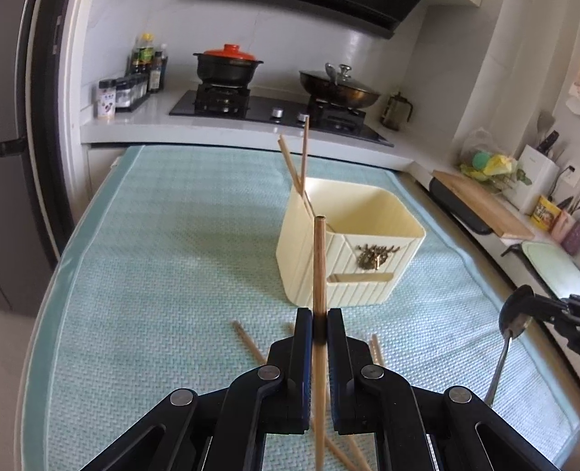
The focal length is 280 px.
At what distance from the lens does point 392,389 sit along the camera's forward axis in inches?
2.51

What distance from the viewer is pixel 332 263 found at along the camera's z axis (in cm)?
31.6

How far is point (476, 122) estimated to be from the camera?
0.900 m

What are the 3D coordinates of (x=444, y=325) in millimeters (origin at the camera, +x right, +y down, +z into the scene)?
(241, 141, 383)

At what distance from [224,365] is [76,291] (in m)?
0.222

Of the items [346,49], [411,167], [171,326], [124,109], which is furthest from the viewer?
[346,49]

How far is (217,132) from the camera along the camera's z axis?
69.2 cm

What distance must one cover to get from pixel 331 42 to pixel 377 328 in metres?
1.246

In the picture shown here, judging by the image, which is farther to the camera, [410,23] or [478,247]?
[410,23]

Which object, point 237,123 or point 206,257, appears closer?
point 206,257

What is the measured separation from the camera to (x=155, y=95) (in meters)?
0.913

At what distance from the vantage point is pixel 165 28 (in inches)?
34.38

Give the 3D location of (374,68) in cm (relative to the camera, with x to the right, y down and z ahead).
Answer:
(39.4, -82.9, 117.9)

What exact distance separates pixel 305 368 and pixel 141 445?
5.3cm

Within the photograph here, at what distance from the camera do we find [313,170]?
28.54 inches

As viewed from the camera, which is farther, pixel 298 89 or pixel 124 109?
pixel 298 89

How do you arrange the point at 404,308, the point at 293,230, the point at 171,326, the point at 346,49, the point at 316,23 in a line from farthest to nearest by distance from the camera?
1. the point at 346,49
2. the point at 316,23
3. the point at 404,308
4. the point at 293,230
5. the point at 171,326

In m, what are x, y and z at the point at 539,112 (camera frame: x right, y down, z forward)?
(0.970, -0.508, 0.710)

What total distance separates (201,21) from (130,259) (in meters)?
1.094

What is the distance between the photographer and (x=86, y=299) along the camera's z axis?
0.941ft

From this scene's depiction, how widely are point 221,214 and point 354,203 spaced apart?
9.13 inches

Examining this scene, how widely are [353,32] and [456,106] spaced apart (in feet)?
1.929

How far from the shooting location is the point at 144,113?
2.321ft
